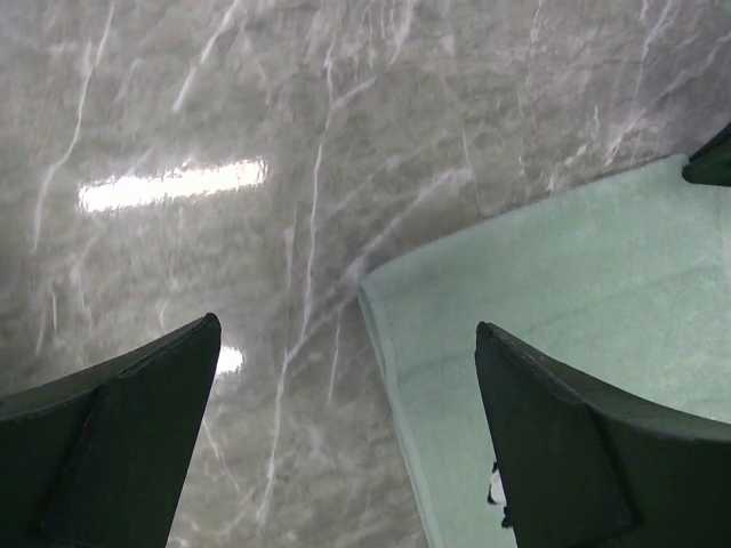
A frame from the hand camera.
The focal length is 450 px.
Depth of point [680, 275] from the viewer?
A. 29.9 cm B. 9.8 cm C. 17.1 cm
A

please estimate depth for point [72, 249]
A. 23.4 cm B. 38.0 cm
A

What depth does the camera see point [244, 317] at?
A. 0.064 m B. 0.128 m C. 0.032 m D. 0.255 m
D

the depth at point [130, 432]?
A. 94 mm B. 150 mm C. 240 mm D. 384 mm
A

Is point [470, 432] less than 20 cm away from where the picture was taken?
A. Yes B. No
B

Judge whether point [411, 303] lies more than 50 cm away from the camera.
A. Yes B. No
B

